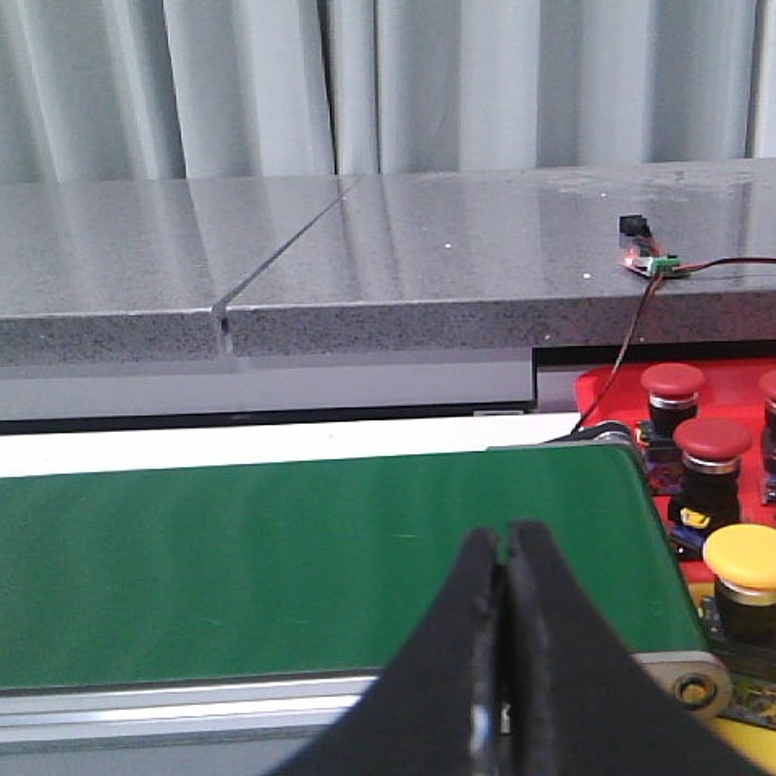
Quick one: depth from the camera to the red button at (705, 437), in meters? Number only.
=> 0.398
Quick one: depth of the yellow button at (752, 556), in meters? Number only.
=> 0.308
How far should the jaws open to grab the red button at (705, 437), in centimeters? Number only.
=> 3.6
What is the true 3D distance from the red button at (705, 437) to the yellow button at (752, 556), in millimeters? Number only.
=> 98
